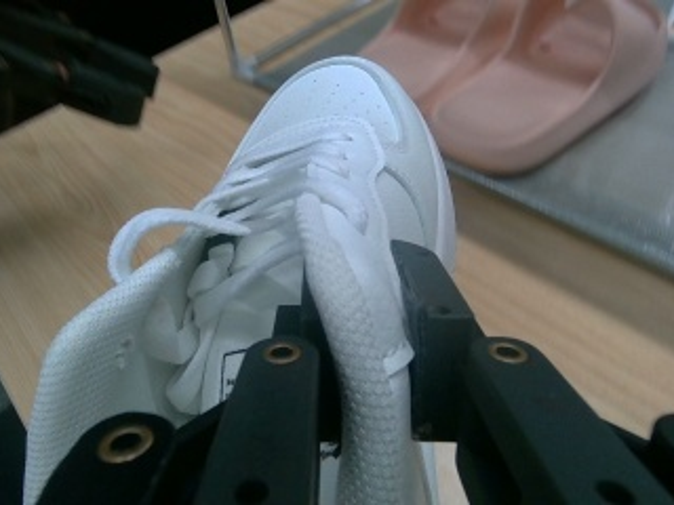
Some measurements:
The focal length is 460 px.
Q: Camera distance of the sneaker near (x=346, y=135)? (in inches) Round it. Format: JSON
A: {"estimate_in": 6}
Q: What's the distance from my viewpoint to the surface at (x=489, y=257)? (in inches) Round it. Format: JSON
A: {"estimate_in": 11}
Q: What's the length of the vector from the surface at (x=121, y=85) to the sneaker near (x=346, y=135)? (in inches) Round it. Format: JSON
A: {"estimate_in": 7}
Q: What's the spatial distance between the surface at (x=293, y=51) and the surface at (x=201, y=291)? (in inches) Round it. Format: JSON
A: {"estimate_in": 16}
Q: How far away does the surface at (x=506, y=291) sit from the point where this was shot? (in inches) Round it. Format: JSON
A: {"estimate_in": 10}
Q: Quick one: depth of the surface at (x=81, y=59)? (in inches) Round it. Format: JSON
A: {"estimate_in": 10}
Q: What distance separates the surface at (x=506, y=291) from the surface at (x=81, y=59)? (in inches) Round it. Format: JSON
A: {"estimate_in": 11}
